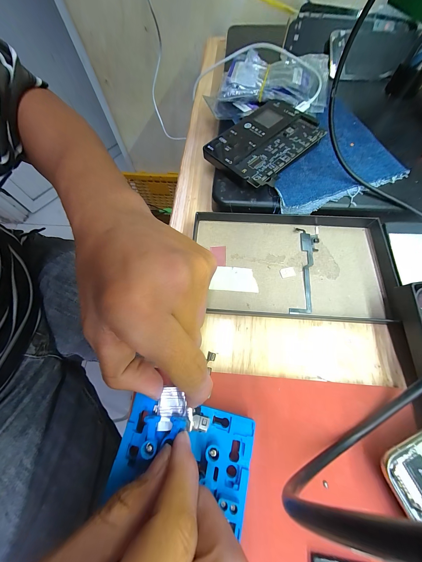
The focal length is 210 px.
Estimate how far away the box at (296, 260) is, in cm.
18.3
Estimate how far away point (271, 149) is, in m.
0.20
